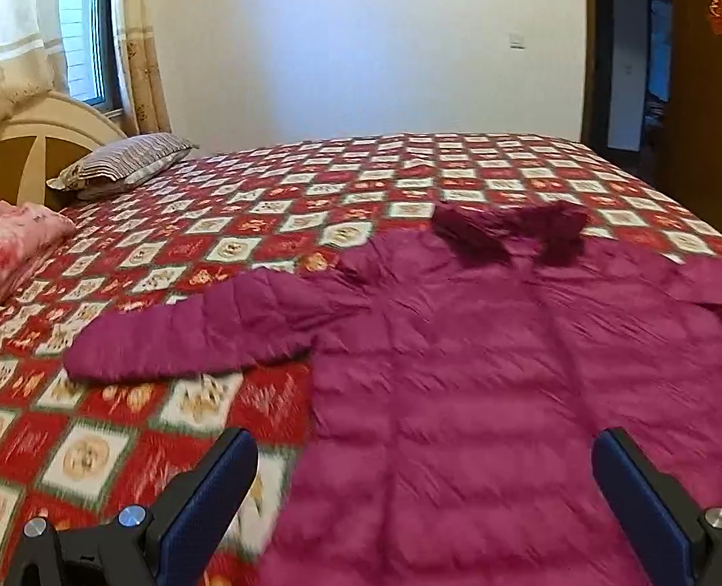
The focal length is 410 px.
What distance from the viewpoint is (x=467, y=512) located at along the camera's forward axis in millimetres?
216

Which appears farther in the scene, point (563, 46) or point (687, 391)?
point (563, 46)

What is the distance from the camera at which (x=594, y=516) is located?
193 mm

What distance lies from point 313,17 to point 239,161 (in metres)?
1.151

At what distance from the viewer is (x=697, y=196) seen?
181.8 cm

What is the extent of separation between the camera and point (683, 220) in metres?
0.578

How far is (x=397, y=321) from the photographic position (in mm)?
388

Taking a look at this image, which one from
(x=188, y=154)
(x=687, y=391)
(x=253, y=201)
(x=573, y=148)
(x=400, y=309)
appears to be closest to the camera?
(x=687, y=391)

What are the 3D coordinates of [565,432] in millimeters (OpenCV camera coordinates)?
(142, 99, 252)

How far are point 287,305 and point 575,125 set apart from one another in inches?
87.33

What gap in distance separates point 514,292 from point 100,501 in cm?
42.6

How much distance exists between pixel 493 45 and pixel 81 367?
2.211 m

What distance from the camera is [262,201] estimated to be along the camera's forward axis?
79.0 centimetres

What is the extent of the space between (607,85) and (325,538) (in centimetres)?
403.1

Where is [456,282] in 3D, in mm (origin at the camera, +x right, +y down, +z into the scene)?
(99, -11, 420)

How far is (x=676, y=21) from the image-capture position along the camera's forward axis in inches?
61.72

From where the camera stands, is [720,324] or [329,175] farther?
[329,175]

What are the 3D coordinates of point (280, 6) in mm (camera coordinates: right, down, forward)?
(-486, -1488, 1738)

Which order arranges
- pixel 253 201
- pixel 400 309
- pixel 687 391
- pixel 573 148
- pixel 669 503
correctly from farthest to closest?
pixel 573 148 → pixel 253 201 → pixel 400 309 → pixel 687 391 → pixel 669 503

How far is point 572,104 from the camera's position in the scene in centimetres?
189.5

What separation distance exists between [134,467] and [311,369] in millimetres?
178

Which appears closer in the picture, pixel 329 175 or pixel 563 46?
pixel 329 175

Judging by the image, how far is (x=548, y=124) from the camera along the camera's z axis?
1971mm
